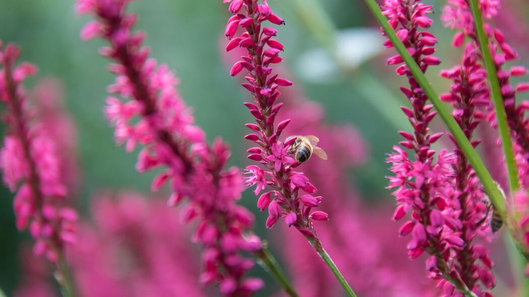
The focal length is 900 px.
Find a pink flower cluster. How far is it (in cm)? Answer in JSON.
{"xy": [466, 176], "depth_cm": 23.9}
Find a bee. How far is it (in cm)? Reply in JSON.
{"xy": [495, 213], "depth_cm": 24.0}
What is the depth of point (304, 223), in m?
0.247
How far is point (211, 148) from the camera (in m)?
0.273
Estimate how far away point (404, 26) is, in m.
0.238
